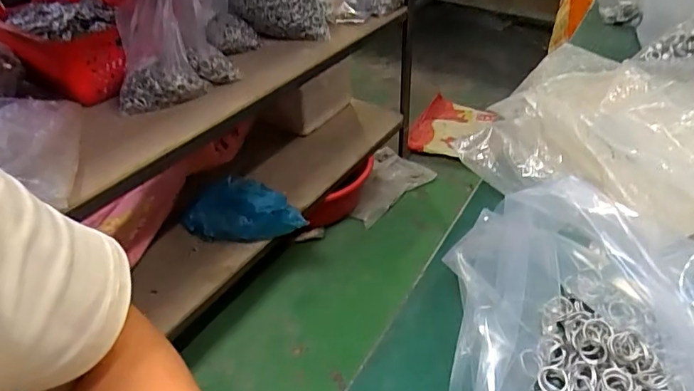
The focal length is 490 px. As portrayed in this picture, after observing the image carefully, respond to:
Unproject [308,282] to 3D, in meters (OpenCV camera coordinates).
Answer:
(-0.101, 0.233, 1.323)

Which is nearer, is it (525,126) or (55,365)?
(55,365)

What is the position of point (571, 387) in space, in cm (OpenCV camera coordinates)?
(16.6, 14.2, 35.9)

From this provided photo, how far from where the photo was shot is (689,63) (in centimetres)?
72.1

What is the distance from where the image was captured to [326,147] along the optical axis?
145.9 cm

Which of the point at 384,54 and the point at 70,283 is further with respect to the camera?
the point at 384,54

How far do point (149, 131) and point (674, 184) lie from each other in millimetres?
842

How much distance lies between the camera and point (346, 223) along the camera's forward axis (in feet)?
4.95

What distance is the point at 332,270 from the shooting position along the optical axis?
1369mm

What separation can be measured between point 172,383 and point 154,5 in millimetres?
781

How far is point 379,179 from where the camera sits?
5.438ft

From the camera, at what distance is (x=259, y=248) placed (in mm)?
1152

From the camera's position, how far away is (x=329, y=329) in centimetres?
119.6

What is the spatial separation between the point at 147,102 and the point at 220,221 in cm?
33.9

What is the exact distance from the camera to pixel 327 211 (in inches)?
55.34

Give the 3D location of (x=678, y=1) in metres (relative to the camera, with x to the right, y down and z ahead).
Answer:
(0.604, -0.354, 0.851)

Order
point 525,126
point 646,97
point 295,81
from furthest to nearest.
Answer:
1. point 295,81
2. point 646,97
3. point 525,126

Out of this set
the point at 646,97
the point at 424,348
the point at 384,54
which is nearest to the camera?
the point at 424,348

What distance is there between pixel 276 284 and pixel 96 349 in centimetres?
103.9

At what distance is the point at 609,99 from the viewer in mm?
660

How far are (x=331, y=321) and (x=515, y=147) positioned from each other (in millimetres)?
806

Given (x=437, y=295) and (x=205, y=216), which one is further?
(x=205, y=216)

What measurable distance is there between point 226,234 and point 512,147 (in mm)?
819
